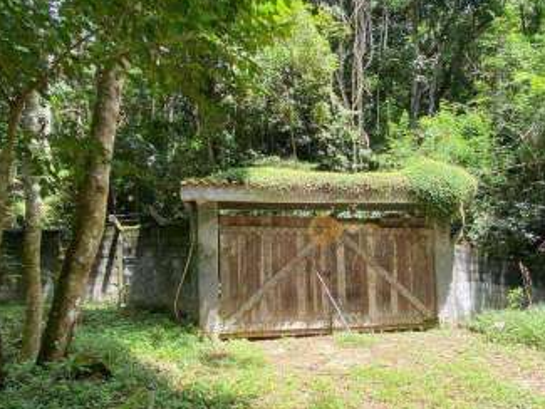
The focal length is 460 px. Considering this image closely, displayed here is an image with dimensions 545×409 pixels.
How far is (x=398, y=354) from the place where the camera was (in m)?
5.27

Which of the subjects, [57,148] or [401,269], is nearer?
[57,148]

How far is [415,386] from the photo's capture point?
3973 millimetres

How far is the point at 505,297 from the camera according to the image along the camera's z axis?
7770mm

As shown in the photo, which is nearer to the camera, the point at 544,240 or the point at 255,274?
the point at 255,274

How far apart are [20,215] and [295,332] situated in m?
6.69

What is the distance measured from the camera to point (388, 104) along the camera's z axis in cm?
1232

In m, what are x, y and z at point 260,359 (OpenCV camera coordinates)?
(-0.11, 1.77, 5.15)

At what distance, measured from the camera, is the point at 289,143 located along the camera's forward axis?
1028cm

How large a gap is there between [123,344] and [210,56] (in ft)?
12.2

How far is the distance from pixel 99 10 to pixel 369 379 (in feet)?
11.9

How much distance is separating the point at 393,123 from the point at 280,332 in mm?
6770

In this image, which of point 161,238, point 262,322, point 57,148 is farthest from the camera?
point 161,238

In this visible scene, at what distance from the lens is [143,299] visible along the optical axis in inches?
331

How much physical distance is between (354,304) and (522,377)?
2952 mm

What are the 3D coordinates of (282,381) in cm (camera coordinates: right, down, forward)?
(11, 169, 426)

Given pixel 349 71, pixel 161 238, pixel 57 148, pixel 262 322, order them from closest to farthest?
pixel 57 148 < pixel 262 322 < pixel 161 238 < pixel 349 71

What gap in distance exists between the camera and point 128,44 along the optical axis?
7.71 ft

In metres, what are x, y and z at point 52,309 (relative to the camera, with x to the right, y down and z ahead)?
(-1.80, 0.91, 4.15)

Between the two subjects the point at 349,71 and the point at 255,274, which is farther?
the point at 349,71

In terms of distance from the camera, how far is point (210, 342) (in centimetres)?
593

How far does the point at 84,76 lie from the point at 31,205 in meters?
2.27

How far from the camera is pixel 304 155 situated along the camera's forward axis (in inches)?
407
